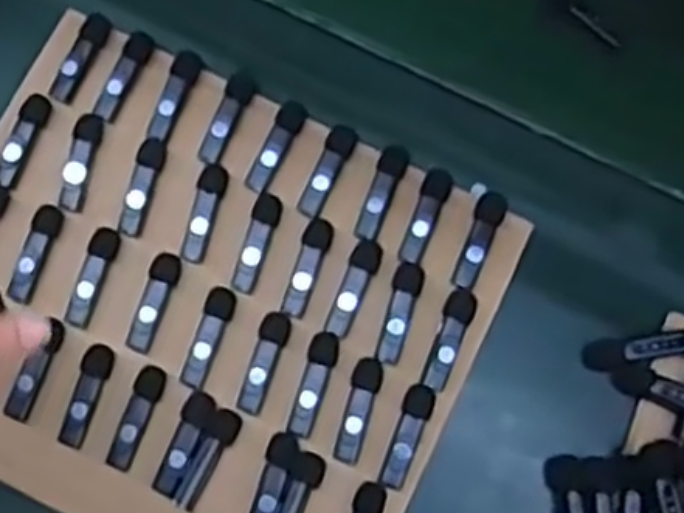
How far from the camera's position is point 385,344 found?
2.069 feet

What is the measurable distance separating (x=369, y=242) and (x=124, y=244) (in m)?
0.159

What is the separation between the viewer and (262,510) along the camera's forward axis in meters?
0.600

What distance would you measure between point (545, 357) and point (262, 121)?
0.239 meters

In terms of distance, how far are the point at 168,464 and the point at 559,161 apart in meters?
0.326

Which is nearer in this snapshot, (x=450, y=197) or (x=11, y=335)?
(x=11, y=335)

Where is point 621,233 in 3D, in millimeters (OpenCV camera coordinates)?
(185, -16, 681)

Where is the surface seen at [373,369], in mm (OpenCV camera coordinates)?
(18, 71, 627)

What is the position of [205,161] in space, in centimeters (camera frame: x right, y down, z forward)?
(-9.0, -6.2, 64.7)

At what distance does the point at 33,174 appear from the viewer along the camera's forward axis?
63.8 cm

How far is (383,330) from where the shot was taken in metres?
0.632

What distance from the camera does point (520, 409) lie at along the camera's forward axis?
0.641 meters

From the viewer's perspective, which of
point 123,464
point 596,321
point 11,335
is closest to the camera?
point 11,335

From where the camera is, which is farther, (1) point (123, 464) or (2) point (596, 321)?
(2) point (596, 321)

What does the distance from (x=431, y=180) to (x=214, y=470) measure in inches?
9.17

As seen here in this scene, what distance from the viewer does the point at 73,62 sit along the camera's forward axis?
2.145 ft

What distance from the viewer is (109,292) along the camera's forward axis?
626mm

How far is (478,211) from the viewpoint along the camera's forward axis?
2.152 feet

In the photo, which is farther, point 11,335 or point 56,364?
point 56,364

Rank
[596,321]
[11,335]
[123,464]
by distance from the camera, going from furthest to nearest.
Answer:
1. [596,321]
2. [123,464]
3. [11,335]

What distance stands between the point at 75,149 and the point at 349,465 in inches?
10.62

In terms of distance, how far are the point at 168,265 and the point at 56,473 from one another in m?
0.146

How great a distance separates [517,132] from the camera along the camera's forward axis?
68.7 cm
